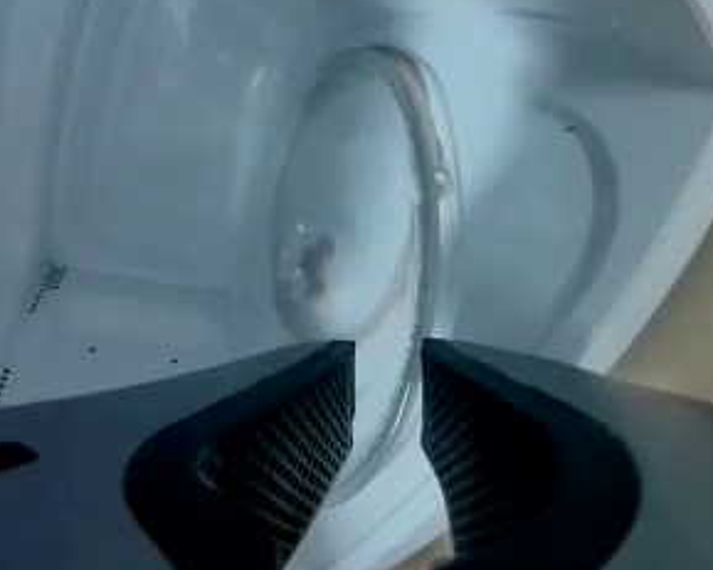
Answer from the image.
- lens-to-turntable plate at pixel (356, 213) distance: 190 mm
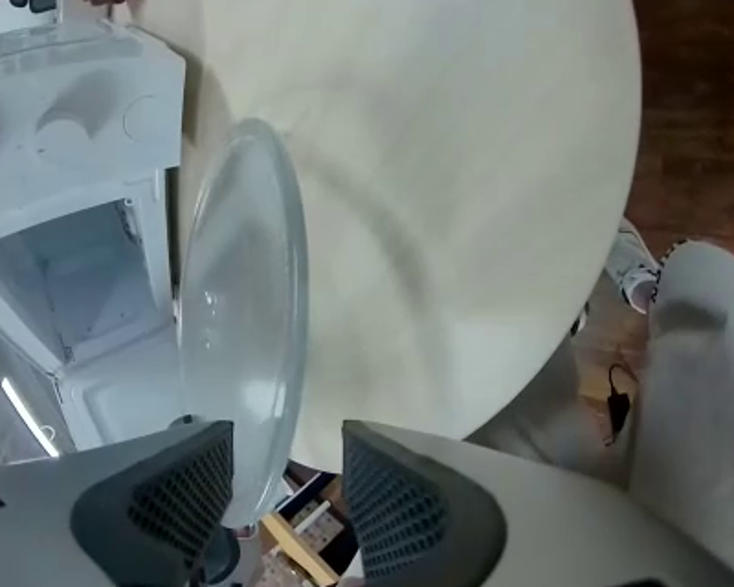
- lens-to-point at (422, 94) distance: 96 mm
